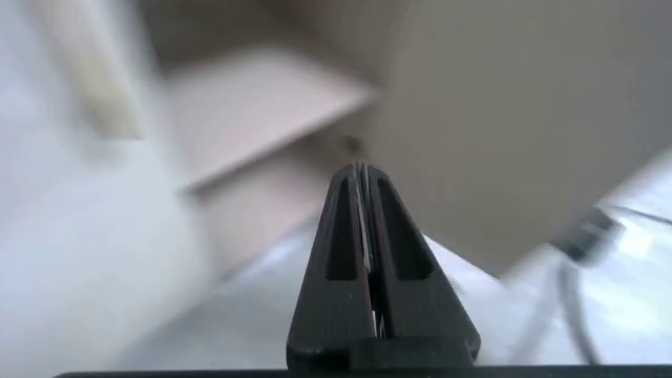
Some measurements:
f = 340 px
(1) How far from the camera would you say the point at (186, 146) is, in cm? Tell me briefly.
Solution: The point at (186, 146) sits 43.5 centimeters from the camera.
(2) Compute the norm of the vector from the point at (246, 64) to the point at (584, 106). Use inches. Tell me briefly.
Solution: The point at (246, 64) and the point at (584, 106) are 19.1 inches apart.
